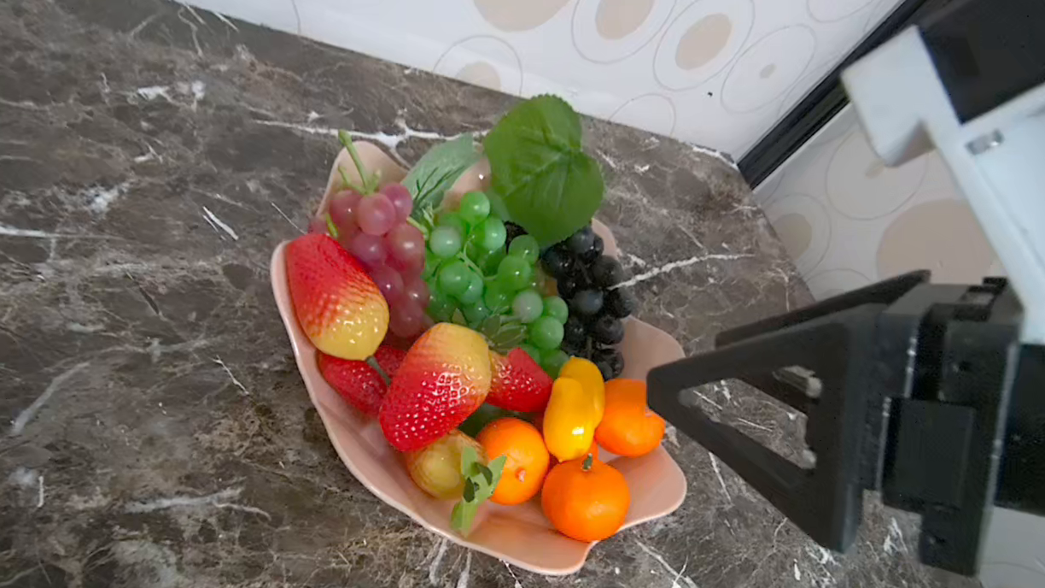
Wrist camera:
The breadth of the strawberry located at (338, 301) is about 3.6 centimetres.
The pink fruit bowl located at (515, 532) and the strawberry located at (338, 301) sit about 13.1 centimetres from each other.
The strawberry located at (338, 301) has a depth from the camera of 24.9 centimetres.
